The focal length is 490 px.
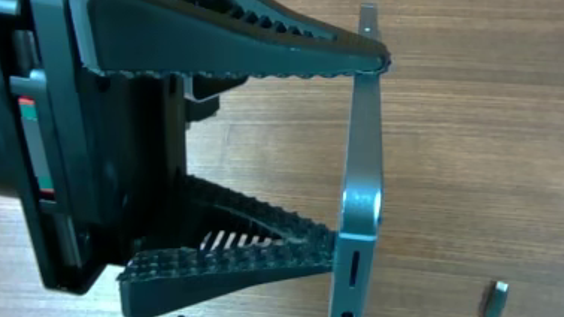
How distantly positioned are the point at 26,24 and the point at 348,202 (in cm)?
9.6

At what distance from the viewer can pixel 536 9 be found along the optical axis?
0.430 meters

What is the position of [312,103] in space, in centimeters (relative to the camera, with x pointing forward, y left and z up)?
(44.2, -2.9, 4.9)

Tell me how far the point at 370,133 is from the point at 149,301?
0.330ft

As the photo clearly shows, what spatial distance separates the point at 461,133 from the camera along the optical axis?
1.341ft

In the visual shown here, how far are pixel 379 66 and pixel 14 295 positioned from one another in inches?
16.63

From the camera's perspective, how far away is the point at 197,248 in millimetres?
189

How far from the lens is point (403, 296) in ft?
1.240

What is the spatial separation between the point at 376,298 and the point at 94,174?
0.292 metres

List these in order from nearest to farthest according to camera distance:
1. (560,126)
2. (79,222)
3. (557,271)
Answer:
(79,222) < (557,271) < (560,126)

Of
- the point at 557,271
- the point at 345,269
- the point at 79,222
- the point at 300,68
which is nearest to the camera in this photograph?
the point at 345,269

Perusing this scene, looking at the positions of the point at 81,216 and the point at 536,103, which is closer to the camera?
the point at 81,216

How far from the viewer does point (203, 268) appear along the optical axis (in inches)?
6.51

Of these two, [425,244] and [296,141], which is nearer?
[425,244]

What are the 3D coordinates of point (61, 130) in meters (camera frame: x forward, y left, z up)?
(0.136, 0.059, 0.007)

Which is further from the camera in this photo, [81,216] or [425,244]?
[425,244]

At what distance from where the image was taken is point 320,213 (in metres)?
0.410

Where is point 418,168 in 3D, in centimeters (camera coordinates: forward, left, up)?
(40.6, -11.8, -0.8)

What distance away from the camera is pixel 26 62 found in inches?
5.16

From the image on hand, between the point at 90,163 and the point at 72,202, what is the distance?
16 mm

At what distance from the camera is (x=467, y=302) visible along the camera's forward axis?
1.206 feet

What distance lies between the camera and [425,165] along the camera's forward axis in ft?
1.333

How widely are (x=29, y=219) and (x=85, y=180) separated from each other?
1.09 inches
